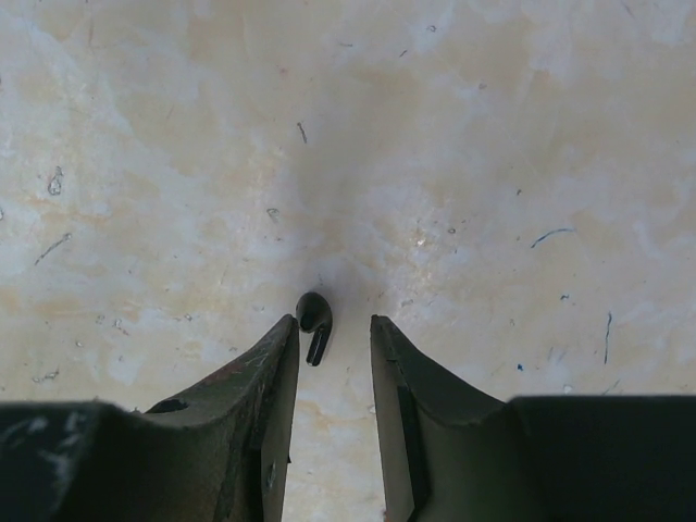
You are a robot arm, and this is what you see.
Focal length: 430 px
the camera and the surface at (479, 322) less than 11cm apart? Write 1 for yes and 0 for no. 0
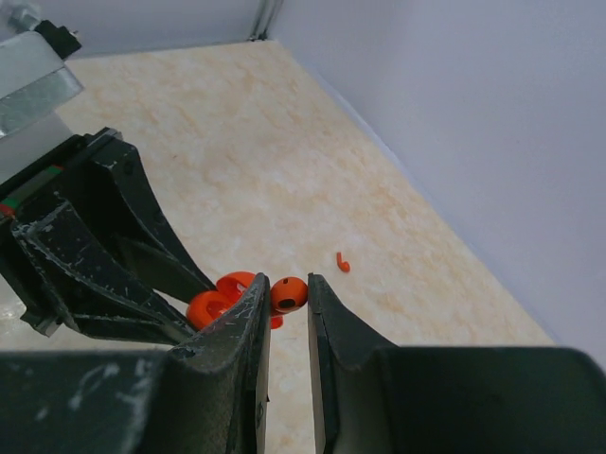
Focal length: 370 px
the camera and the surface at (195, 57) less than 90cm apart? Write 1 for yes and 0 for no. 1
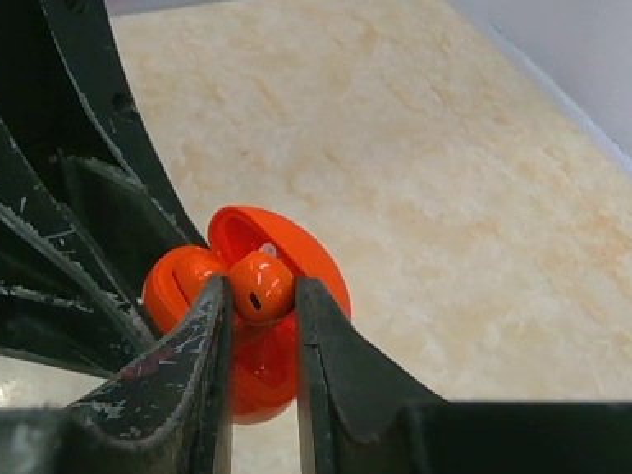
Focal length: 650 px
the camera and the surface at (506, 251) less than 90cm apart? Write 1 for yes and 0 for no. 1
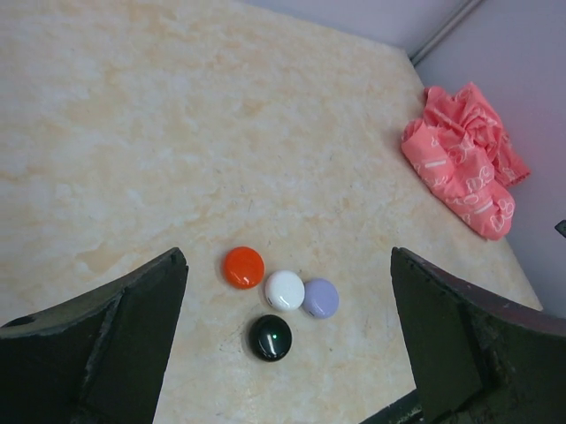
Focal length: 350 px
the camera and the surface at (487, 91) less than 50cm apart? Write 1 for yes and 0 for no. 0
